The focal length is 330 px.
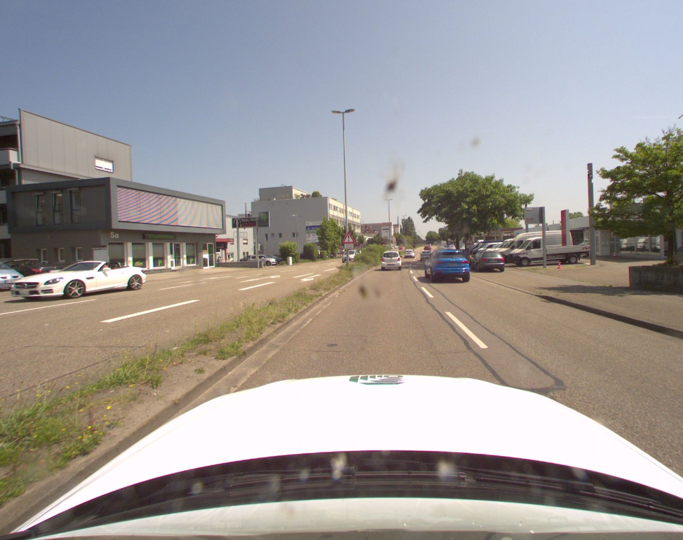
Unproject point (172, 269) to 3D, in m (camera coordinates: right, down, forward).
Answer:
(-15.79, -0.17, 33.20)

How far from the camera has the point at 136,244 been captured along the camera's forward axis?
3067 centimetres

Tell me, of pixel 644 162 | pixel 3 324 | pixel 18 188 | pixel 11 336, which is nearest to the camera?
pixel 11 336

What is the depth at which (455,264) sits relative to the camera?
14.7 metres

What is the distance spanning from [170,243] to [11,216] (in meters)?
10.7

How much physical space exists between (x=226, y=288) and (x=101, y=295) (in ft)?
13.9

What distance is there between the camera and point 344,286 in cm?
1504

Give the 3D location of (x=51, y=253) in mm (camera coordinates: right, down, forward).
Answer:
(-21878, -1356, 27436)

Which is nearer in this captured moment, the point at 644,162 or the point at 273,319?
the point at 273,319

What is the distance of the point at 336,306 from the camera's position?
940 centimetres

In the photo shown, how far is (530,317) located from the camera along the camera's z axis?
709 centimetres

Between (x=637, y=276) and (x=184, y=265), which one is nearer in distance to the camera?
(x=637, y=276)

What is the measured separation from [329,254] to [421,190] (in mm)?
28168

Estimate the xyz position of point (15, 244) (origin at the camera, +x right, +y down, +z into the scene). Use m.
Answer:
(-25.31, -2.09, 28.38)

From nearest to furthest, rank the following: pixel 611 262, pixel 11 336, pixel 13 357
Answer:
pixel 13 357
pixel 11 336
pixel 611 262

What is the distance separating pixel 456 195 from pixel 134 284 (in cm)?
2276

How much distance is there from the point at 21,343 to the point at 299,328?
461 cm

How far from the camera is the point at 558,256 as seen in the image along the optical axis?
25.0 metres

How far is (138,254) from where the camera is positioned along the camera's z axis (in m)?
29.5

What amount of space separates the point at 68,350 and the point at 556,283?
16142 millimetres

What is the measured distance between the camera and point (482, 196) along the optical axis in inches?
973

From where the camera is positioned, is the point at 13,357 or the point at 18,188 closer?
the point at 13,357

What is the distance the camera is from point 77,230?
26.4 m
